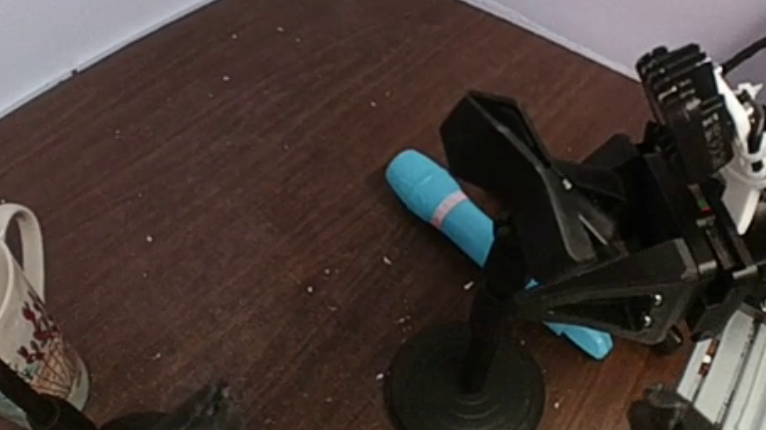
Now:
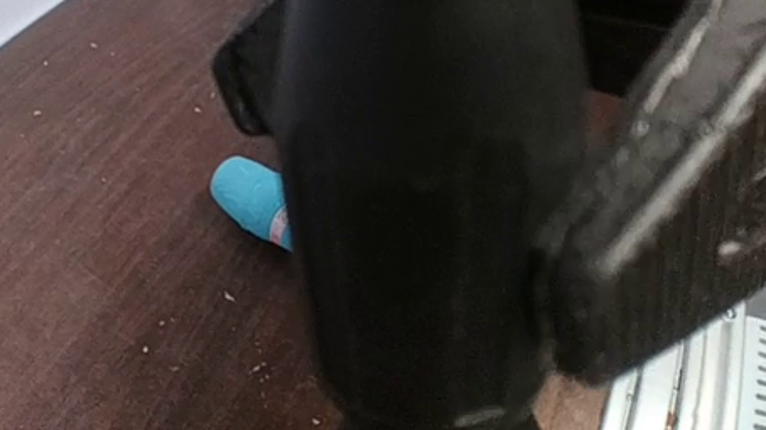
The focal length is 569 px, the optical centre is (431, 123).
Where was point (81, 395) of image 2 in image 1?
[247, 316]
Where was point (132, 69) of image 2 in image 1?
[316, 58]
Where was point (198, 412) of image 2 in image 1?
[347, 345]
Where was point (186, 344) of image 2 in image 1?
[346, 291]
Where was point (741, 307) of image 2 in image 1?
out of view
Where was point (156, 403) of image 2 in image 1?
[312, 333]
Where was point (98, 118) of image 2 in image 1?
[283, 94]
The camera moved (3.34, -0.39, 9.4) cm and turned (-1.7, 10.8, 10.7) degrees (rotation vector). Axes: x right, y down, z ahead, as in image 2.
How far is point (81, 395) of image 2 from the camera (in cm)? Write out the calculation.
Same point in image 1: (247, 316)
Lens distortion: too large to triangulate
Estimated depth ~ 28.0 cm
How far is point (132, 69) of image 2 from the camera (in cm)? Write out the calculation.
Same point in image 1: (316, 58)
Lens distortion: too large to triangulate
Estimated depth ~ 51.6 cm
